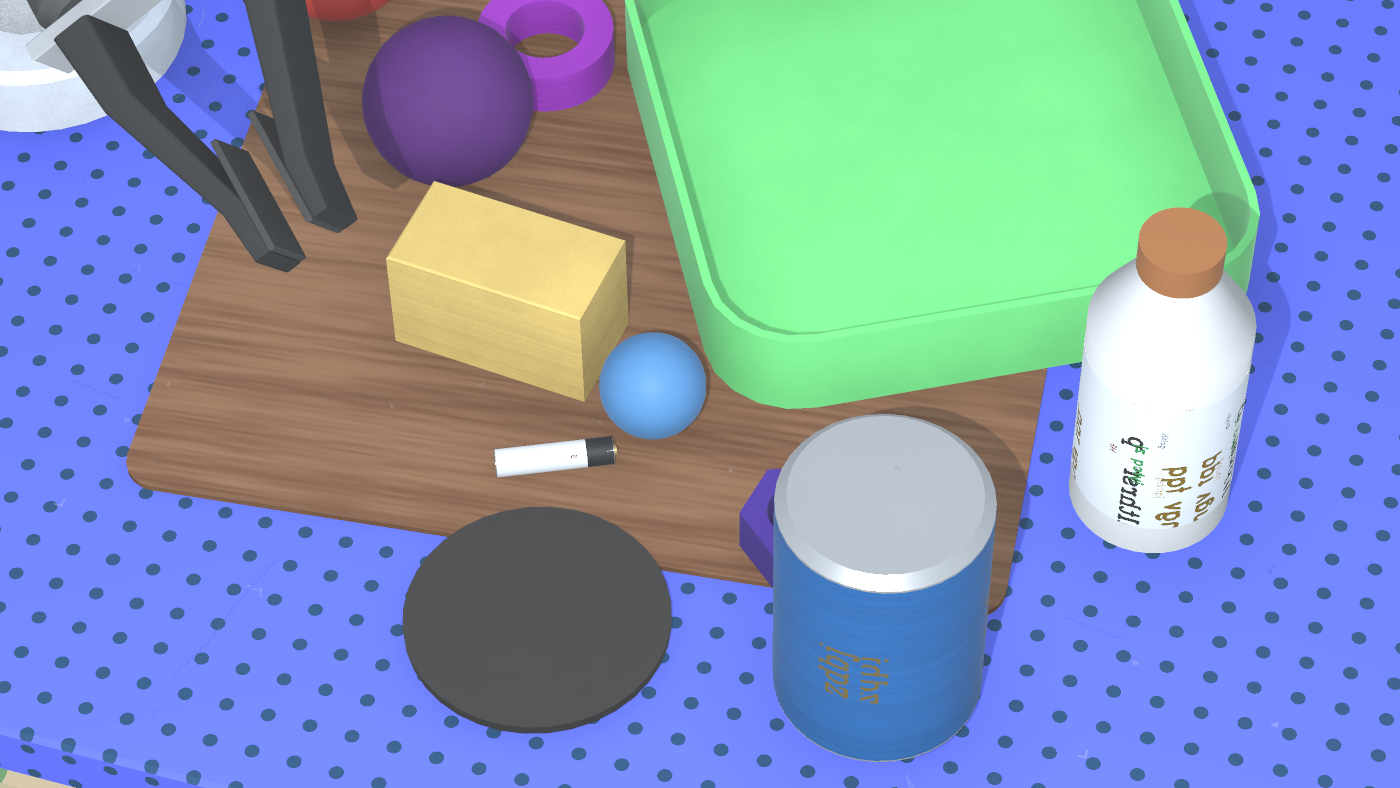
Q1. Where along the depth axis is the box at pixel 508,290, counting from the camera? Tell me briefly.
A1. Somewhere near 1.37 m.

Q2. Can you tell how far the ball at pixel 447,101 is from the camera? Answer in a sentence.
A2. The ball at pixel 447,101 sits about 1.42 m away.

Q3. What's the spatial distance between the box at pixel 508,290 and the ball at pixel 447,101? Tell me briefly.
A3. Close to 0.09 m.

